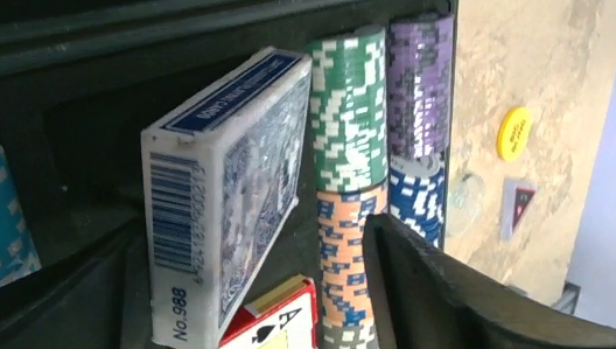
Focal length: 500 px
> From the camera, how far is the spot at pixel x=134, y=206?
approximately 171mm
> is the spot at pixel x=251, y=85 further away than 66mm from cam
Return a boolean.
true
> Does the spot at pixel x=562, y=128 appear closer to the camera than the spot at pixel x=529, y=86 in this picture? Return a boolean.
false
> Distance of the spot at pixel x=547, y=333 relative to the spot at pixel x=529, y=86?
approximately 453mm
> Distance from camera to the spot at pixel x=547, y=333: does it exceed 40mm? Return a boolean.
true
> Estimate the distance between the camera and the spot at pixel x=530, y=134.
approximately 503mm
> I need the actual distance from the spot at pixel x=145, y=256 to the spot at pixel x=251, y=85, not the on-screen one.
approximately 56mm
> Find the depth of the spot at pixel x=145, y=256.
approximately 129mm
